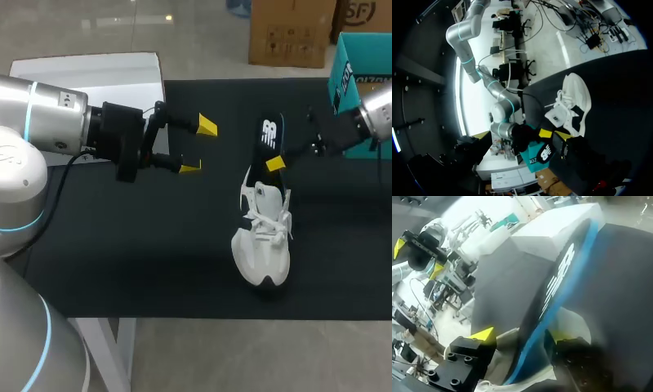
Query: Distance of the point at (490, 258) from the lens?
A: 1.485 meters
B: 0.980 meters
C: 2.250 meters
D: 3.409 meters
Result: B
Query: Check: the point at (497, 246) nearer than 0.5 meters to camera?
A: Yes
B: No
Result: B
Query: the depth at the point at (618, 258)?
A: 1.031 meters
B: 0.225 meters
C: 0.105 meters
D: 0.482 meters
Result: B
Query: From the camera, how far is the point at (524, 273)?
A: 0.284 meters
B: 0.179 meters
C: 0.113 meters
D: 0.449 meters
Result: D
